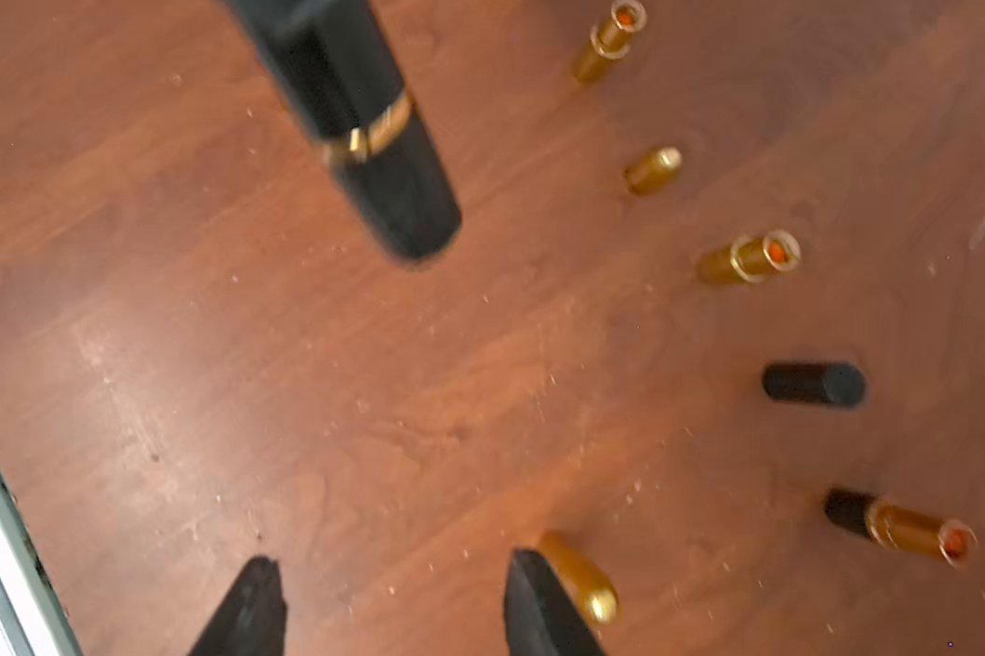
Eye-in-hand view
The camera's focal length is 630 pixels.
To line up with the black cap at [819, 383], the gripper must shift right.
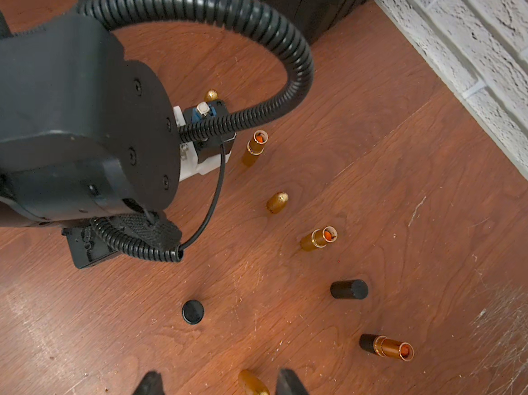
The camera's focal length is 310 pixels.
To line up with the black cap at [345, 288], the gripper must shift right.
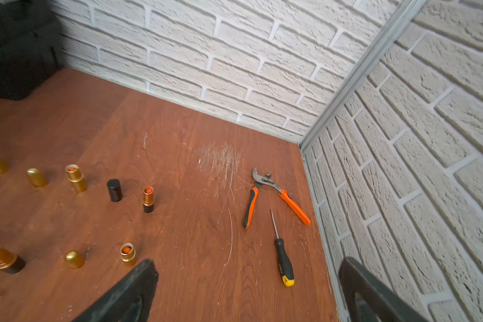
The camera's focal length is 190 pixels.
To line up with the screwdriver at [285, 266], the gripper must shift right.
